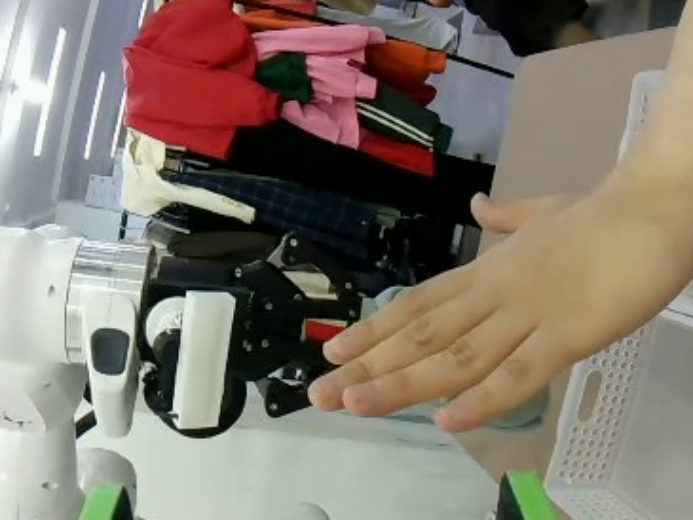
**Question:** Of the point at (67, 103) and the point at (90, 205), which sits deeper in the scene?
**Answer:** the point at (90, 205)

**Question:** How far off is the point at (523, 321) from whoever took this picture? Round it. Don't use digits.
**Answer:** twenty-nine centimetres

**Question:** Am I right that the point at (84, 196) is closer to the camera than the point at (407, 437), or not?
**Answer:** nope

